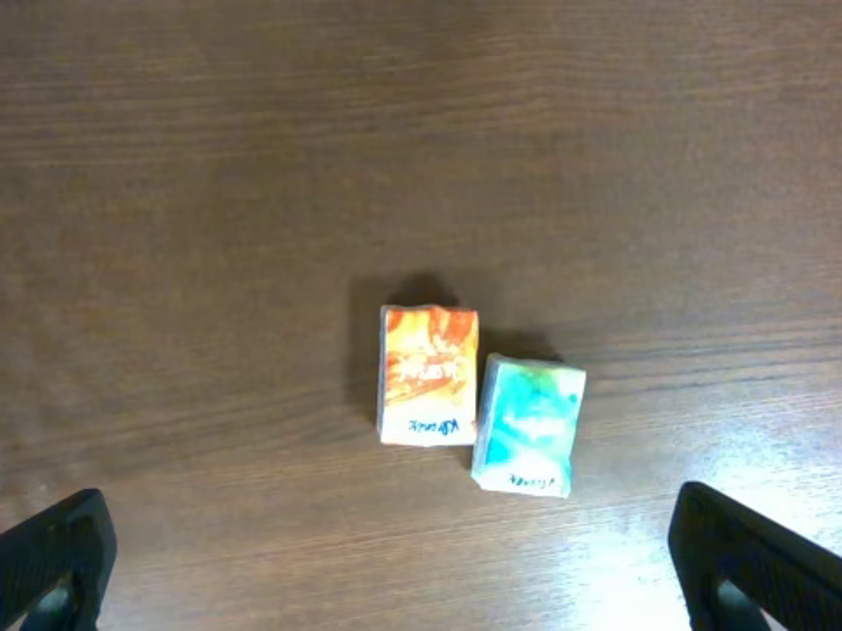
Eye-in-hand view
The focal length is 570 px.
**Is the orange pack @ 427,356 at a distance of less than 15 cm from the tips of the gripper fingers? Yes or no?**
No

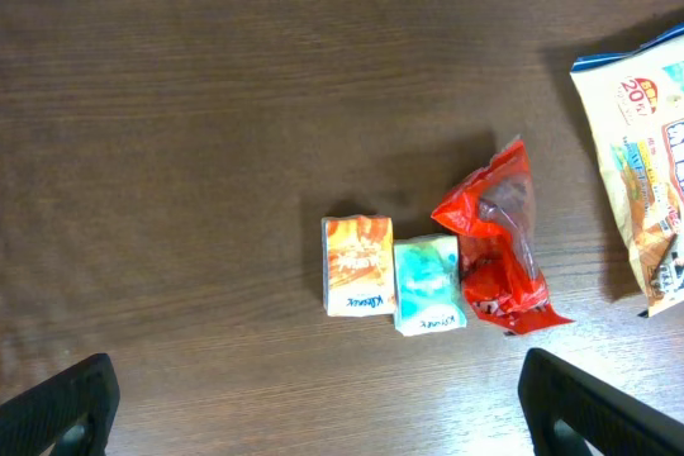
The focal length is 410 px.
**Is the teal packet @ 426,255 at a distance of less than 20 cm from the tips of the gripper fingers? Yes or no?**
No

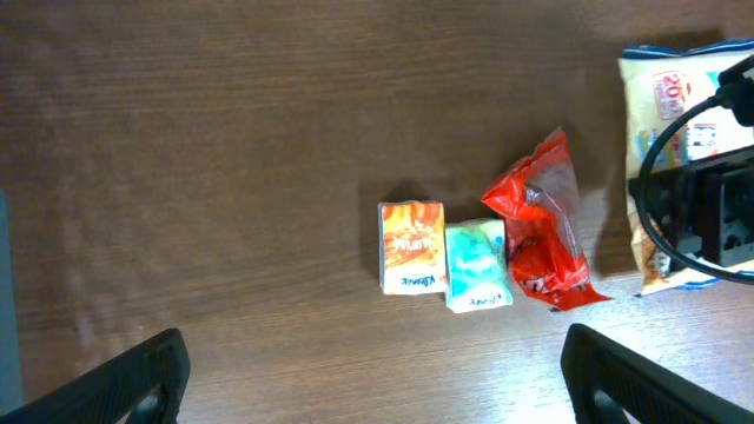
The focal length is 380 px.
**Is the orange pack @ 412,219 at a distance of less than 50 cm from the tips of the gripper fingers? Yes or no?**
Yes

